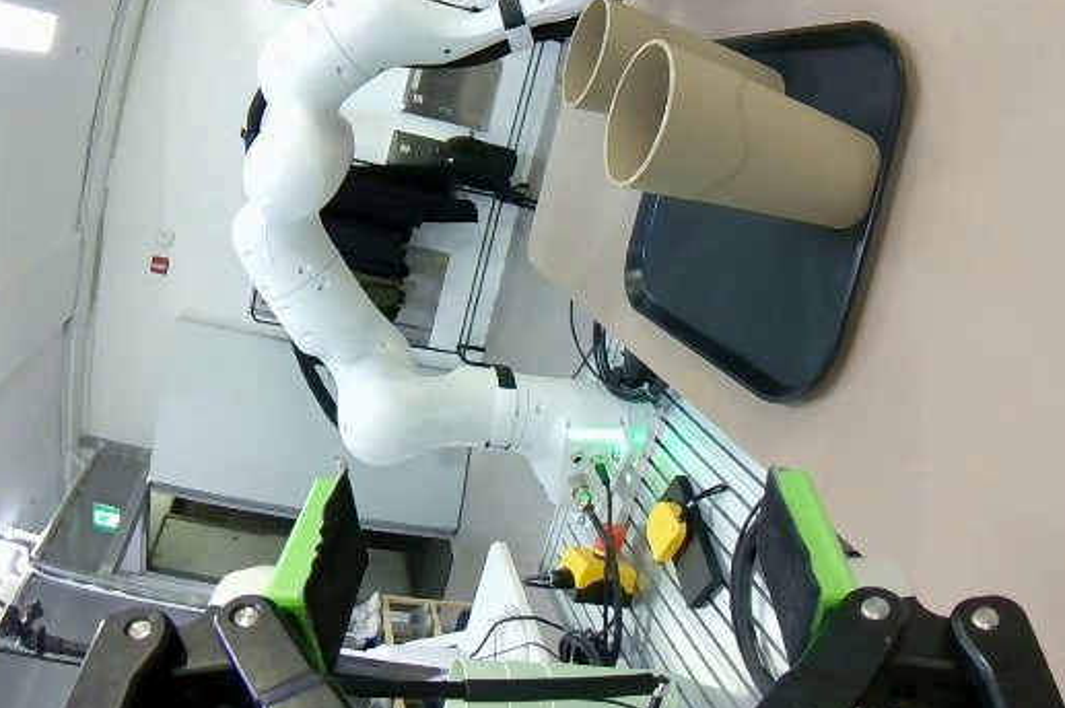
[request] If I'm looking through this camera, how far away is the cup at column 699, row 132?
[reply] Close to 38.2 centimetres.
[request] Any idea how wide the cup at column 699, row 132 is?
[reply] Something like 7.1 centimetres.
